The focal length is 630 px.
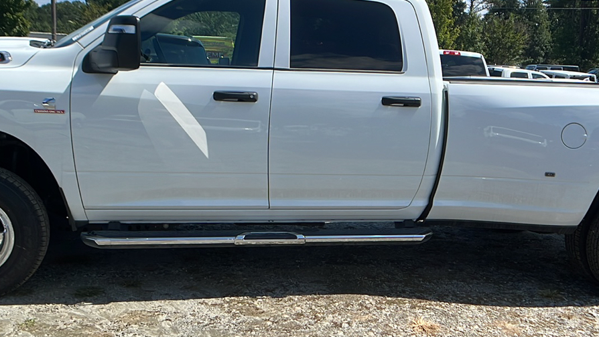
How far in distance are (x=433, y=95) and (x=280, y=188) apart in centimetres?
116

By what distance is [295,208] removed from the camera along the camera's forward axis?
4147 mm

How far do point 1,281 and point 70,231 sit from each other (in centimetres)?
144

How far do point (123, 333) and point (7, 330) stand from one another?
0.64 metres

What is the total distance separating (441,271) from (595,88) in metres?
1.75

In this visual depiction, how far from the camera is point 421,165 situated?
410 cm

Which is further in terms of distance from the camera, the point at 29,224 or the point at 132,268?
the point at 132,268

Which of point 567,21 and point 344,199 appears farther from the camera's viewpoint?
point 567,21

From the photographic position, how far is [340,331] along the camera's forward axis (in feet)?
11.9

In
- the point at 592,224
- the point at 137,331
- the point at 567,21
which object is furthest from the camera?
the point at 567,21

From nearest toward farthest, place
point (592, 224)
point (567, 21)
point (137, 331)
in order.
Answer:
point (137, 331) < point (592, 224) < point (567, 21)

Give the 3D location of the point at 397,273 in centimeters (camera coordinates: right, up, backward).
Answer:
(75, -80, -474)

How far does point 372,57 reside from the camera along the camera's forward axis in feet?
13.6

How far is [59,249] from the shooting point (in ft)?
16.6

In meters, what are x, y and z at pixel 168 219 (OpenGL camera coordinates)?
(-0.84, -0.33, -4.04)

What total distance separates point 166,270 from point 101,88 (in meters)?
1.52

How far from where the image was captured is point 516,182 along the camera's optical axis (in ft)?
13.7

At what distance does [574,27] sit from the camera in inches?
2419

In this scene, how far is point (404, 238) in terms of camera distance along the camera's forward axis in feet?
13.5

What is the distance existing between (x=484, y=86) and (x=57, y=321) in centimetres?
306

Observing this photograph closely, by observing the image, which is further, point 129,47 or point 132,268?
point 132,268

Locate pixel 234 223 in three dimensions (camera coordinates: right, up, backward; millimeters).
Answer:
(-430, -368, -4186)

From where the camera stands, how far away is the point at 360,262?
195 inches
